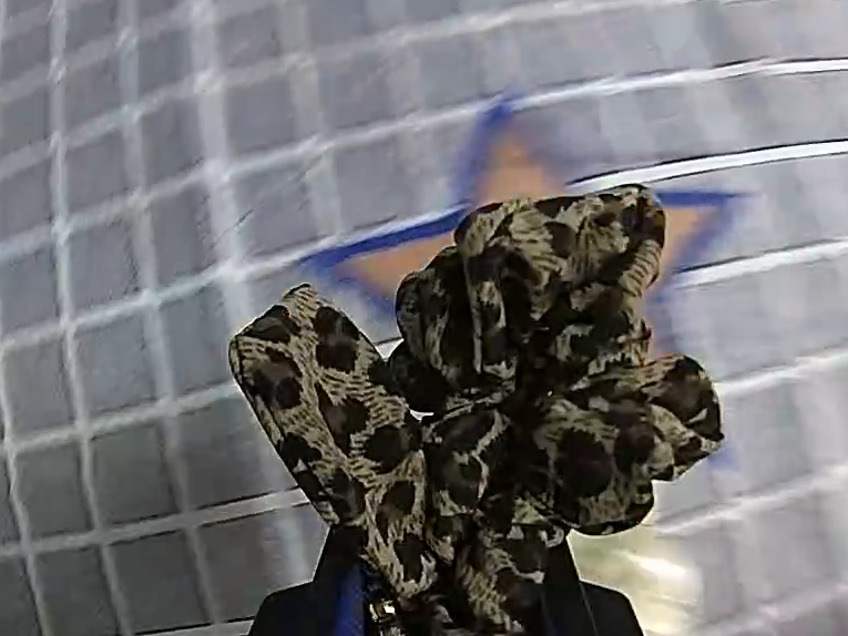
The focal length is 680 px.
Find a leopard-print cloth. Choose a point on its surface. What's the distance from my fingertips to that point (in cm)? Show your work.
Where the fingertips would meet: pixel (440, 539), depth ≈ 13.1 cm
Leopard-print cloth: pixel (523, 414), depth ≈ 9.9 cm
Ahead = object depth − fingertip depth = 9.9 − 13.1 = -3.2 cm
Right of the fingertips ≈ 1.2 cm
Down from the fingertips ≈ -2.7 cm
Distance = √(ahead² + right² + down²) = √((-3.2)² + 1.2² + (-2.7)²) = 4.4 cm
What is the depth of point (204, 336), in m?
0.24
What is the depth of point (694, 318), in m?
0.23
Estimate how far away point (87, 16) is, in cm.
26.2
